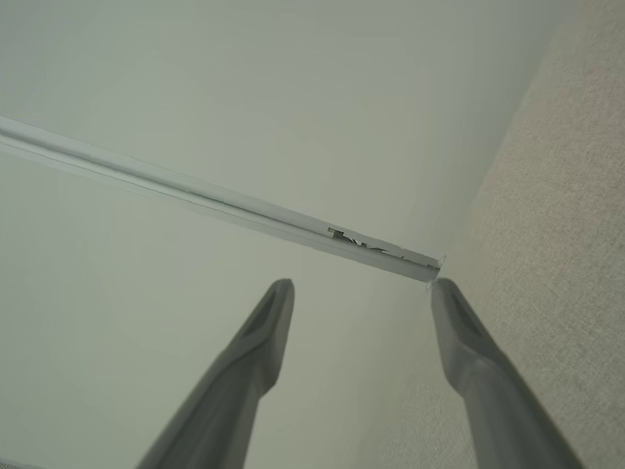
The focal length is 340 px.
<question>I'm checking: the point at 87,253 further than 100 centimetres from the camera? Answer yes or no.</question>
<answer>no</answer>
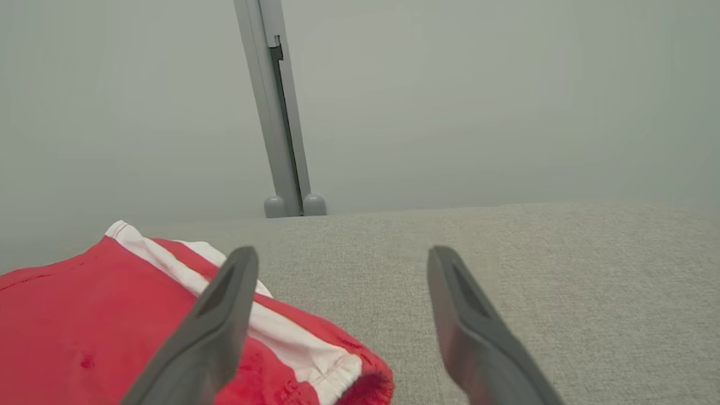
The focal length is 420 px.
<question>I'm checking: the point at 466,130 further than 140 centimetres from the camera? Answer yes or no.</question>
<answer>no</answer>
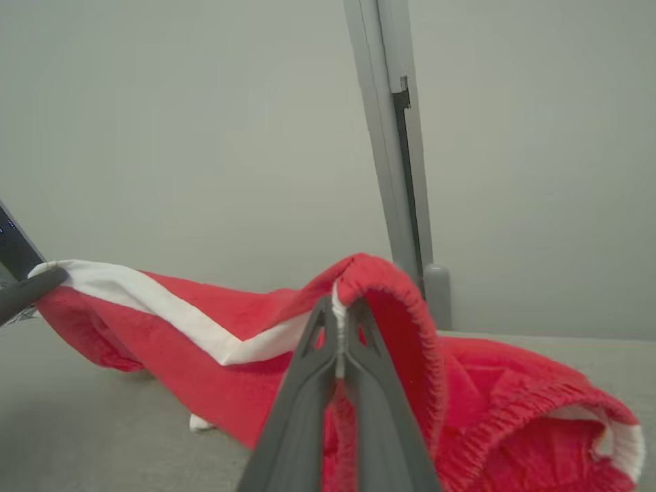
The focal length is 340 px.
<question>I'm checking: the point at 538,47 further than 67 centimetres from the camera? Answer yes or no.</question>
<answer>no</answer>
